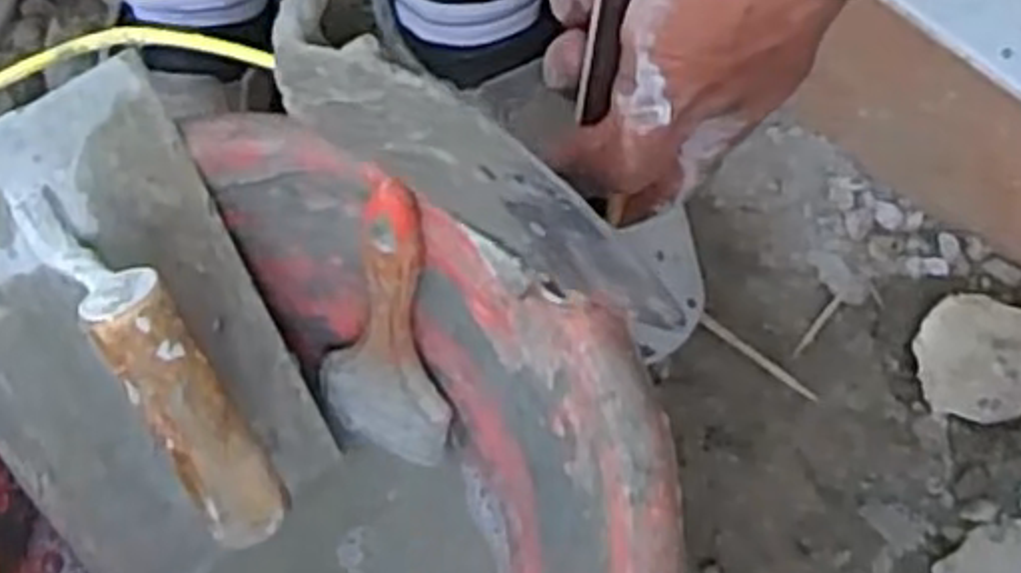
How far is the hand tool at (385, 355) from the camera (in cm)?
51.8
